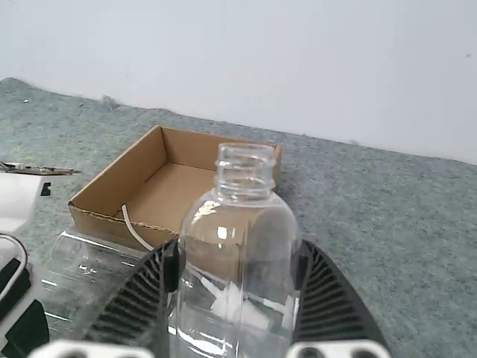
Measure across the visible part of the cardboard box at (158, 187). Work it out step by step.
True size ≈ 16.9 cm
Edge pixels: (101, 238), (216, 136)
Size in the image = √((216 - 101)² + (238 - 136)²) = 154 px
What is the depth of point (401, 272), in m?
0.29
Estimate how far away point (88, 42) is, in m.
0.53
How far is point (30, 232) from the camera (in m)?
0.33
